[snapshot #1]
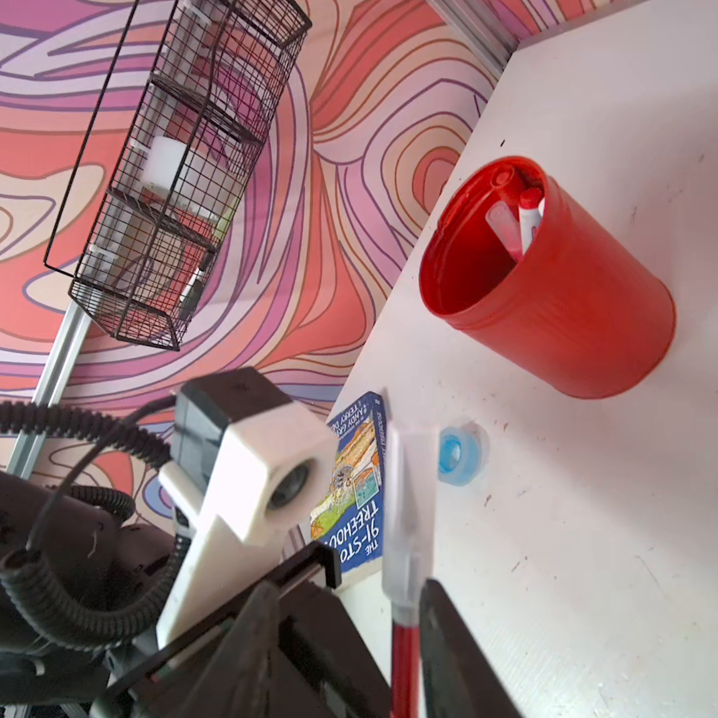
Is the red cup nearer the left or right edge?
right
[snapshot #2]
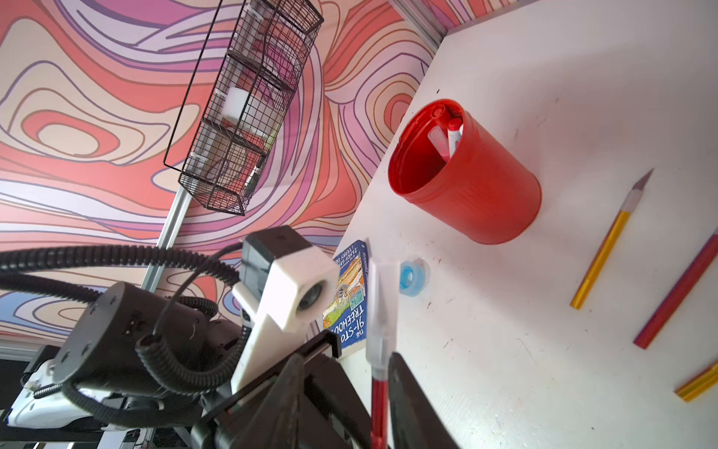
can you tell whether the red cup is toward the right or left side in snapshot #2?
right
